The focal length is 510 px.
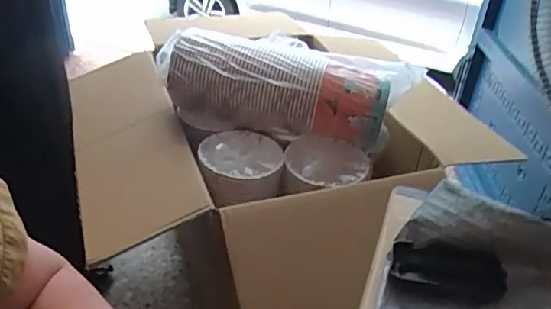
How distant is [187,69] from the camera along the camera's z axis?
1.02 m

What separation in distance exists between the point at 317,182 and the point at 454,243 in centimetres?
43.7

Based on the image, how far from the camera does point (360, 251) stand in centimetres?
91.8

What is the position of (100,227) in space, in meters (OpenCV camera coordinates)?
(-0.366, 0.154, 1.075)

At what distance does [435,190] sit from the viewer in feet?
1.87

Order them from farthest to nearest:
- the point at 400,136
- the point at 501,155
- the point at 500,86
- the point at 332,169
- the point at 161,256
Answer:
the point at 500,86
the point at 161,256
the point at 501,155
the point at 400,136
the point at 332,169

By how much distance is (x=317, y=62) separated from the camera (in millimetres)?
1075

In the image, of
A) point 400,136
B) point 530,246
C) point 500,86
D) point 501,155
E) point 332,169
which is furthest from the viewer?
point 500,86

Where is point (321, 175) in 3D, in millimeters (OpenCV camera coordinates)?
(86, 40, 966)

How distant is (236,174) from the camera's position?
93.5 cm

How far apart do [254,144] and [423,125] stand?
422 millimetres

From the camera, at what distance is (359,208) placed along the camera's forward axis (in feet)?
3.12

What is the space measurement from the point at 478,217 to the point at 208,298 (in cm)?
87.7

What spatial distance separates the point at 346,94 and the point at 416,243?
484 mm

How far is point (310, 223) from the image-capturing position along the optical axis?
925 millimetres

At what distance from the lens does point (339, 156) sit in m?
0.99

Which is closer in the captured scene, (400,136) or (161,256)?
(400,136)

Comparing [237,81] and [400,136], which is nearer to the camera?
[237,81]

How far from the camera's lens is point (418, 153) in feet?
3.66

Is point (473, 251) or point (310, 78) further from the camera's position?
point (310, 78)

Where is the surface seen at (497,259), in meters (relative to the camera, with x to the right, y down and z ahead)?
(0.224, 0.106, 0.514)

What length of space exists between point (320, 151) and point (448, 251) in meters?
0.46

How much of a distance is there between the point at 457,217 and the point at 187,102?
671 millimetres
